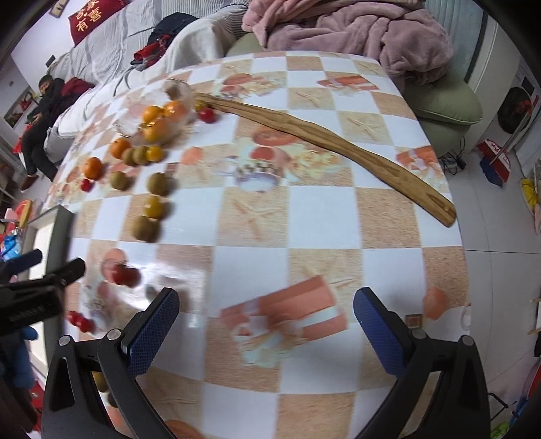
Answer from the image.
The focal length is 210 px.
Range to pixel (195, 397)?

Approximately 13.5cm.

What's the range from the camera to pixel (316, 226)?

I'd estimate 18.1cm.

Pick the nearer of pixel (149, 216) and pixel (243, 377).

pixel (243, 377)

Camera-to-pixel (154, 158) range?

Roughly 23.3cm.

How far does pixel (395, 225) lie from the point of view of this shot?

Maybe 17.1cm.

